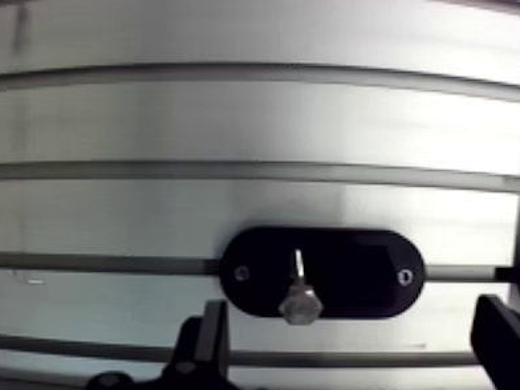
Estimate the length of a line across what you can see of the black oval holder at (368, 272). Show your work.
Actual size ≈ 10.5 cm
Opposite edges: (218, 270), (426, 275)
Size in pixels = √((426 - 218)² + (275 - 270)²) = 208 px
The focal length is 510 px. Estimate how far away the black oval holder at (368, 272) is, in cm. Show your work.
Distance from the camera = focal length · actual size / size in pixels = 510 · 10.5 / 208 = 25.7 cm
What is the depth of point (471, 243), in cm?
25.7
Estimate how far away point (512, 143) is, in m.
0.246
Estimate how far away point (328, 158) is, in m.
0.248
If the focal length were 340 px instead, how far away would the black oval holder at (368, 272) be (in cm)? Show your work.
Distance from the camera = focal length · actual size / size in pixels = 340 · 10.5 / 208 = 17.2 cm
